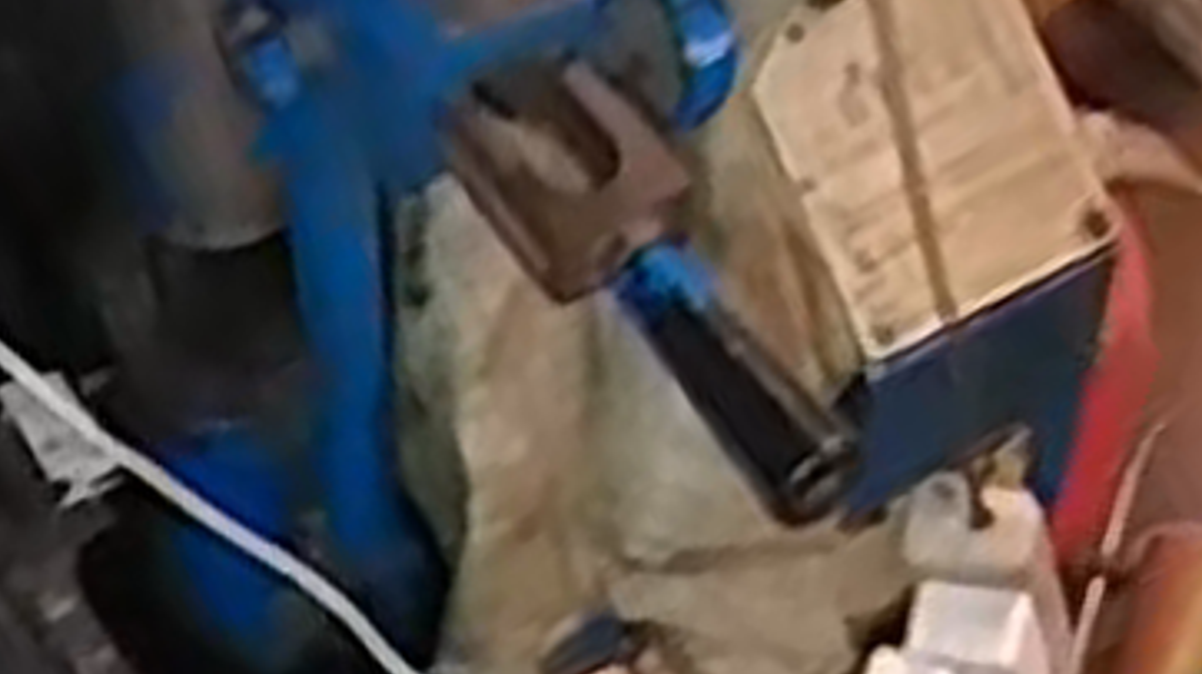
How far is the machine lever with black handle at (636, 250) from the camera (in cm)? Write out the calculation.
Opposite edges: (488, 76), (842, 509)
Physical size ≈ 13.8 cm
Size in pixels = √((842 - 488)² + (509 - 76)²) = 559 px
Focal length ≈ 2530 px
Depth = focal length × physical size / size in pixels = 2530 × 13.8 / 559 = 62.5 cm
